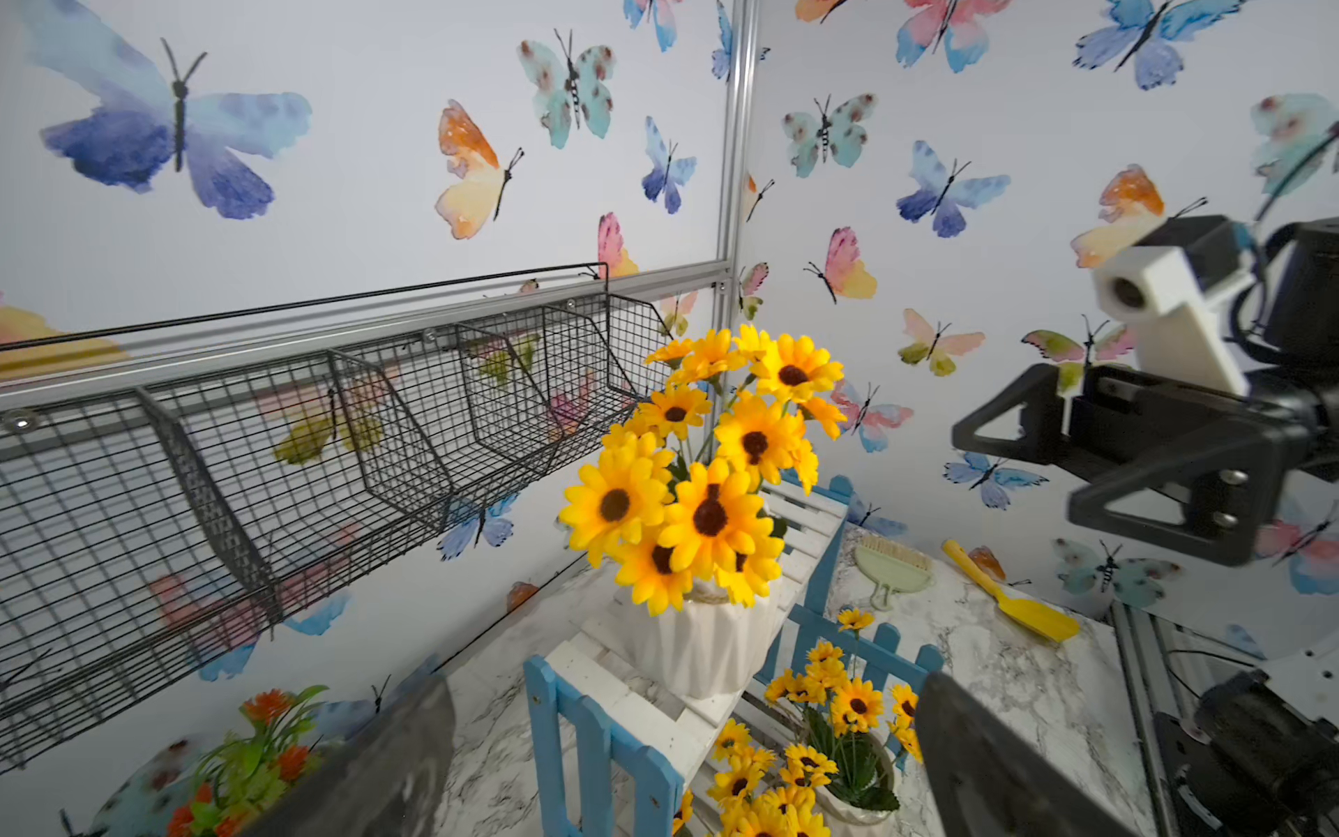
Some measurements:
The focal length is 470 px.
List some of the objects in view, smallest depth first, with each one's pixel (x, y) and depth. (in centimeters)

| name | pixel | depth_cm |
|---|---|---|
| yellow artificial sunflower | [625, 492] | 16.5 |
| yellow artificial sunflower | [715, 518] | 16.7 |
| yellow artificial sunflower | [645, 568] | 18.2 |
| yellow artificial sunflower | [752, 575] | 18.9 |
| yellow artificial sunflower | [790, 369] | 20.0 |
| yellow artificial sunflower | [758, 439] | 21.1 |
| white and blue wooden stand | [662, 752] | 23.3 |
| yellow artificial sunflower | [678, 409] | 25.0 |
| yellow artificial sunflower | [809, 758] | 34.3 |
| yellow artificial sunflower | [857, 702] | 36.3 |
| yellow plastic shovel | [1054, 625] | 66.6 |

